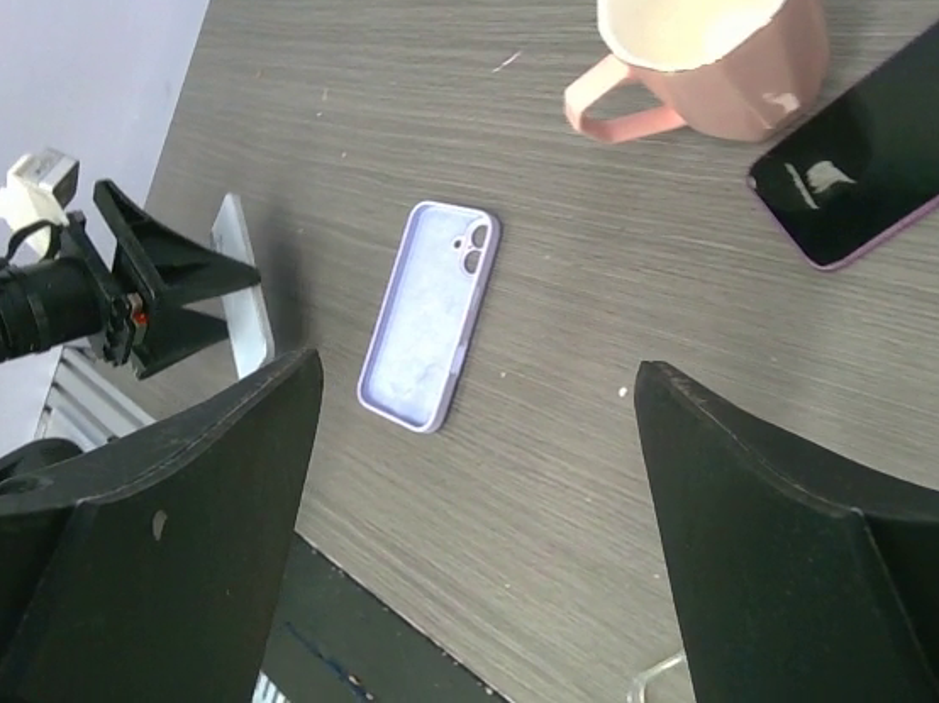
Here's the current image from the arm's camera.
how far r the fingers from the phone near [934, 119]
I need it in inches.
10.6 inches.

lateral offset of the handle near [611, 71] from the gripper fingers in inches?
Right 2.2 inches.

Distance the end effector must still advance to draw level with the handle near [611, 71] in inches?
7.1 inches.

